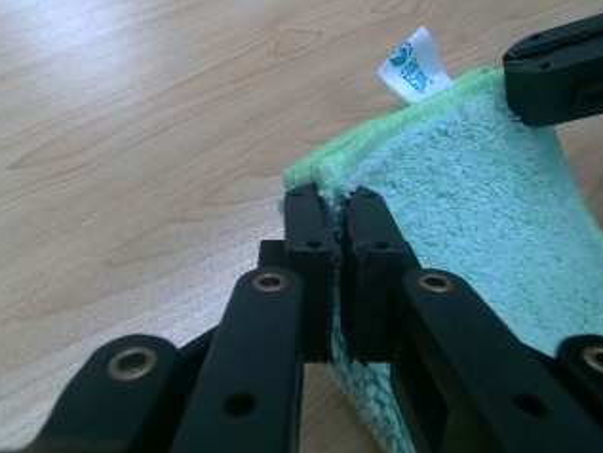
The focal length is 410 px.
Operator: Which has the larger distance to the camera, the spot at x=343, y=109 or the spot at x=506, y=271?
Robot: The spot at x=343, y=109
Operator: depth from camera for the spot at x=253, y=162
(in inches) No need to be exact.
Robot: 7 in
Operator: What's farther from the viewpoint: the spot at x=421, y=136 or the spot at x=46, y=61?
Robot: The spot at x=46, y=61
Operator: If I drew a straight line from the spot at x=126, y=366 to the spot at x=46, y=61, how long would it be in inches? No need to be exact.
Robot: 7 in
